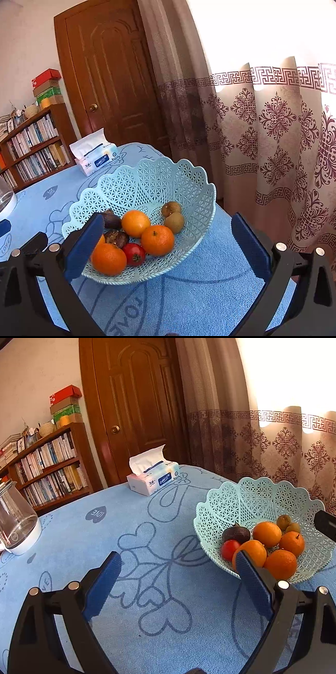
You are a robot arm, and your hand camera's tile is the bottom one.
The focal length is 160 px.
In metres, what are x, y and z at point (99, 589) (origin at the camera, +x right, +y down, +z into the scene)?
(-0.040, 0.047, 0.075)

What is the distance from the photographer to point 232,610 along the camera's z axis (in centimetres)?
13.9

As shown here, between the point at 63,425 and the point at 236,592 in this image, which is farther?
the point at 63,425

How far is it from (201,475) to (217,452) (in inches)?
21.83

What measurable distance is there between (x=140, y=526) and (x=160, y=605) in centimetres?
16.4

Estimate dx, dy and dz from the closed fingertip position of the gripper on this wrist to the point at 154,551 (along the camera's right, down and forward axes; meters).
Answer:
(-0.030, 0.035, 0.113)

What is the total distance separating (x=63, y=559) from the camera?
10.09 inches

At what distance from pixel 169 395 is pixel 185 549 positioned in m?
1.292

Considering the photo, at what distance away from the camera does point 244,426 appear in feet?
2.519

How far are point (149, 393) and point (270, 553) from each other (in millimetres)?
1348

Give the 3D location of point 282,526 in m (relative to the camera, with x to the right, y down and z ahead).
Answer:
(0.181, 0.032, 0.205)

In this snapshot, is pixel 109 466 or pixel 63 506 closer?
pixel 63 506

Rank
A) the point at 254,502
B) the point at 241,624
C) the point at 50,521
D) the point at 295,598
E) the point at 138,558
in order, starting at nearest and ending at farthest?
the point at 295,598
the point at 241,624
the point at 138,558
the point at 254,502
the point at 50,521

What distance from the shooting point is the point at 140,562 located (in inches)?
9.04

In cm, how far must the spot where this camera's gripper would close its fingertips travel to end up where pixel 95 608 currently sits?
8.2

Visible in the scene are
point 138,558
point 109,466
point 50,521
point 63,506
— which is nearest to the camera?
point 138,558

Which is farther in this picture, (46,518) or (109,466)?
(109,466)

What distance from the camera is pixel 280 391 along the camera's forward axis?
0.401 meters

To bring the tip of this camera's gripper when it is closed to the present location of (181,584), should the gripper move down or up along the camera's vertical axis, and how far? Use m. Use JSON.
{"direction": "down", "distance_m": 0.064}

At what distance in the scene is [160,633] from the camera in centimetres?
13.4

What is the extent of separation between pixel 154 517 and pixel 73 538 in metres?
0.194

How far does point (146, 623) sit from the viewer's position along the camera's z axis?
146 millimetres

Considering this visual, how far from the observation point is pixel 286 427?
1.554 ft

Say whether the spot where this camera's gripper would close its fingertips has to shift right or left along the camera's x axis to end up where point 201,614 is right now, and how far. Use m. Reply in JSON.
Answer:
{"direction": "right", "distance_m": 0.027}

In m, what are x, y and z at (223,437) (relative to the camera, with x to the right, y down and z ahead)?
(0.330, -0.419, 0.865)

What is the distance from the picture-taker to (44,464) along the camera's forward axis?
39.54 inches

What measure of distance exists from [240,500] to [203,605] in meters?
0.195
